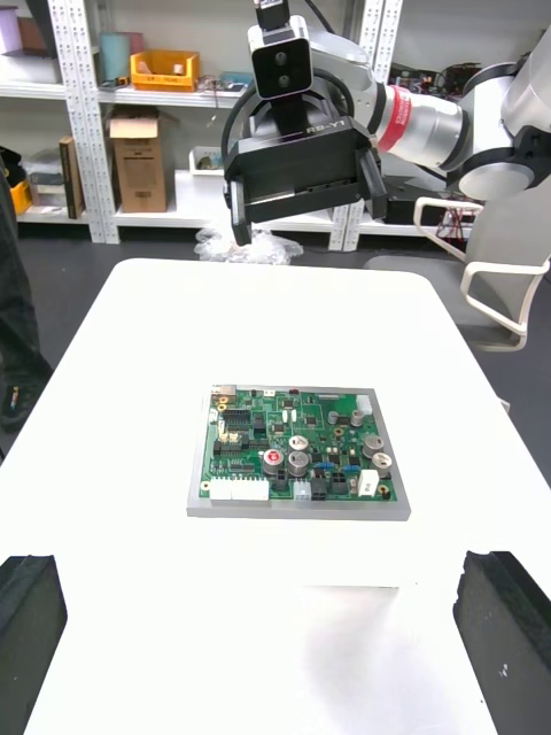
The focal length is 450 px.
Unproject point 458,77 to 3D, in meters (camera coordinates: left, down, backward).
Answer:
(-1.062, -1.640, -2.530)

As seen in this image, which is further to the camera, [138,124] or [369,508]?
[138,124]

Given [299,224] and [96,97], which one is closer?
[96,97]

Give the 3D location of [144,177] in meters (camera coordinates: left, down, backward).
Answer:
(0.682, -1.009, -2.396)

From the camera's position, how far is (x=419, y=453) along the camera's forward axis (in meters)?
0.644

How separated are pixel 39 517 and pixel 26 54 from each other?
2.473 meters

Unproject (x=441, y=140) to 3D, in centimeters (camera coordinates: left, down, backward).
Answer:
(-17.8, -23.7, -46.9)

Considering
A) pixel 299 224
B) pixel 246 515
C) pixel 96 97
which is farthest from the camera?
pixel 299 224

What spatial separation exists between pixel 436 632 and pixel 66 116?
9.477 feet

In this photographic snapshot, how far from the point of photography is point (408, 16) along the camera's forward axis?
2.420 metres

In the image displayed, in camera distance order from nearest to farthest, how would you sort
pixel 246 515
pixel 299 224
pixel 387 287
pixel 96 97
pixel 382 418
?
pixel 246 515 < pixel 382 418 < pixel 387 287 < pixel 96 97 < pixel 299 224

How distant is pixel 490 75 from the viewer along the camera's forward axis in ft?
1.507

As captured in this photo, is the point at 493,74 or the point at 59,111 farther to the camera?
the point at 59,111

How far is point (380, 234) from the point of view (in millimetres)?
2755

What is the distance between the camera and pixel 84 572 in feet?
1.573

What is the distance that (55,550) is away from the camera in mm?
497

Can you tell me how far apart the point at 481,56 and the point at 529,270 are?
2059mm

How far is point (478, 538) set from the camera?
0.541 meters

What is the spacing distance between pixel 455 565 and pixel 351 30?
251.4 centimetres

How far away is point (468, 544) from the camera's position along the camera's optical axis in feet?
1.746

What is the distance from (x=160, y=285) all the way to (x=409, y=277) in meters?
0.588

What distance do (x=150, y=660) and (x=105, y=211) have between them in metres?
2.439

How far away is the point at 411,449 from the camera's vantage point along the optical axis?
647 mm
